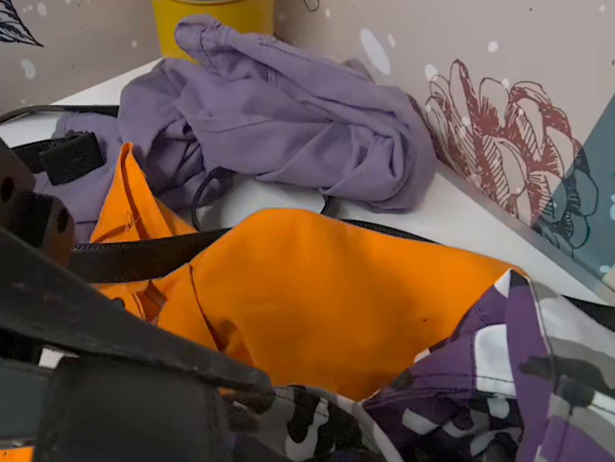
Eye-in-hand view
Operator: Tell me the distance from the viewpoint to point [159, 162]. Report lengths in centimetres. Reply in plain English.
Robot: Looking through the camera, point [159, 162] is about 56.6 cm away.
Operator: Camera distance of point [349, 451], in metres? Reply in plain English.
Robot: Point [349, 451] appears at a camera distance of 0.264 m.
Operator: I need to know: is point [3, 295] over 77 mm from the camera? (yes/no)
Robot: yes
